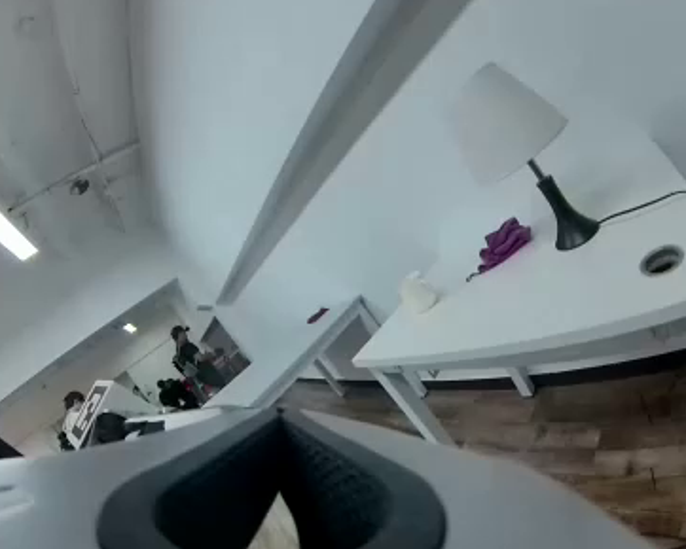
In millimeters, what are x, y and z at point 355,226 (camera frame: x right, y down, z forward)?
(61, -227, 1347)

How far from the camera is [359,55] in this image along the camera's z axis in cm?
78.9

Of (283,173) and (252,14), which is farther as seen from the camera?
(283,173)

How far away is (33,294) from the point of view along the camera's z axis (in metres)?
2.288

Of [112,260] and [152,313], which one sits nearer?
[112,260]

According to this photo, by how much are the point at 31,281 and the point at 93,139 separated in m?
2.298

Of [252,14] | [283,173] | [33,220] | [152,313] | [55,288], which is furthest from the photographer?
[152,313]

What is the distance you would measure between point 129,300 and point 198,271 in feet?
3.350

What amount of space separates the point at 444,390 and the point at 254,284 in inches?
70.92

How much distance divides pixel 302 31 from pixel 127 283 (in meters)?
3.577

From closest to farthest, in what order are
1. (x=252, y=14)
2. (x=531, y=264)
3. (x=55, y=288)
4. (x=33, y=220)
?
(x=531, y=264) < (x=252, y=14) < (x=33, y=220) < (x=55, y=288)

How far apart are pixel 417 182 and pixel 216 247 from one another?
179.2 cm

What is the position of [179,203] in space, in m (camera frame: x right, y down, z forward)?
(-1.483, -0.666, 2.292)

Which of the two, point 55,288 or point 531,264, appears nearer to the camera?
point 531,264

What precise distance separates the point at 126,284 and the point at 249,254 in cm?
217.9

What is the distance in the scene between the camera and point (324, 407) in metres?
2.347

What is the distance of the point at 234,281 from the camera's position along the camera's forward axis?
2694 mm

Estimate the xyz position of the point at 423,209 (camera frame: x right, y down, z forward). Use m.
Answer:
(0.305, -0.243, 1.070)

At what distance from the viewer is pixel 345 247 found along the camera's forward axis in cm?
147.3

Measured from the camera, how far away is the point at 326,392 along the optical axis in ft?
8.475

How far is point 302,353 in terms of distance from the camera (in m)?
1.346

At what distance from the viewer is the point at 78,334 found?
252.8cm

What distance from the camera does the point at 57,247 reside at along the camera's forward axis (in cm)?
237.2
